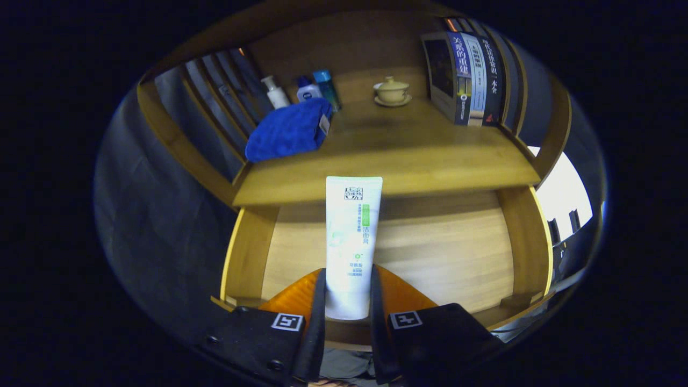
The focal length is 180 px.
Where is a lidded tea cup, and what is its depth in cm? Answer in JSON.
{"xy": [392, 90], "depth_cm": 31.6}
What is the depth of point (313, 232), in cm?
34.5
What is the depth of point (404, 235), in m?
0.296
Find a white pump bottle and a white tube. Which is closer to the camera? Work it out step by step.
White pump bottle: pixel (276, 92), depth ≈ 36.4 cm
White tube: pixel (351, 242), depth ≈ 11.8 cm
Compare the depths: 11.8 < 36.4
Closer to the camera: white tube
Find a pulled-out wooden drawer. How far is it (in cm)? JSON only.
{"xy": [430, 258], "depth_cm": 26.2}
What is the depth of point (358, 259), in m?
0.117
